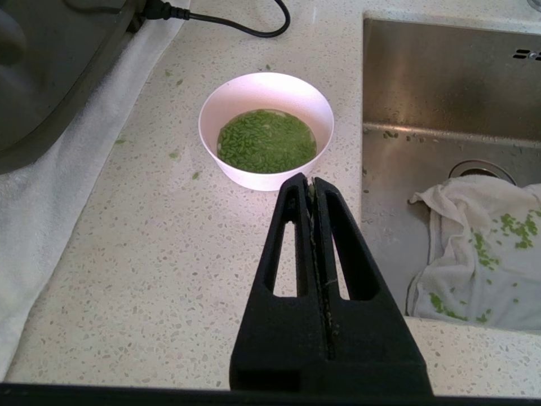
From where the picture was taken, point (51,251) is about 0.288 m away.
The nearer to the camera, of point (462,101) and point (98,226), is point (98,226).
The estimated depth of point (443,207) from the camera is 0.476 m.
